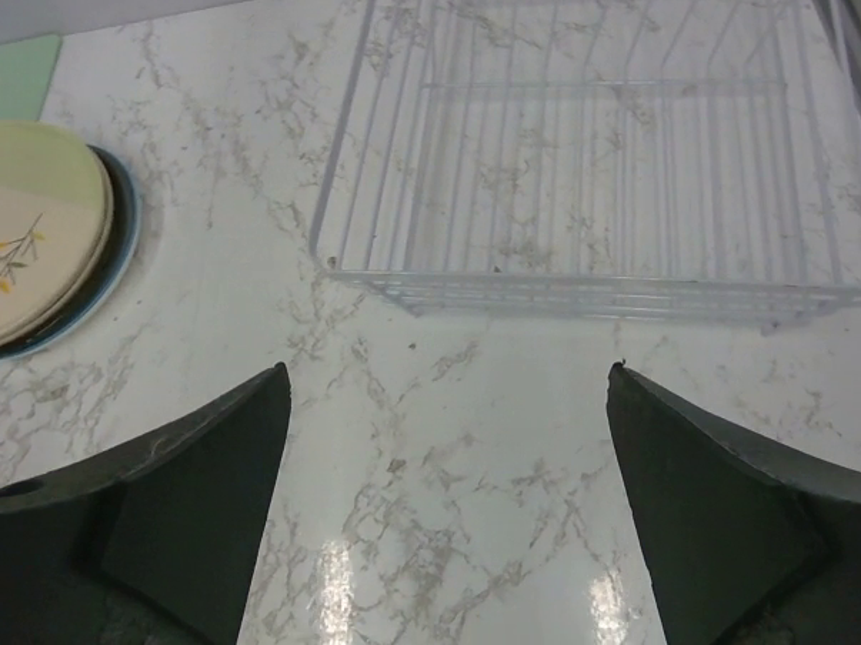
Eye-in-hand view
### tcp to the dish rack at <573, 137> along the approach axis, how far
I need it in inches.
~12.0 in

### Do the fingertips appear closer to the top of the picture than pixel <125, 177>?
no

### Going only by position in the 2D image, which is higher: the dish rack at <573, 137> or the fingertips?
the dish rack at <573, 137>

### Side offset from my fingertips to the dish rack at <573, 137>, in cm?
right 9.8 cm

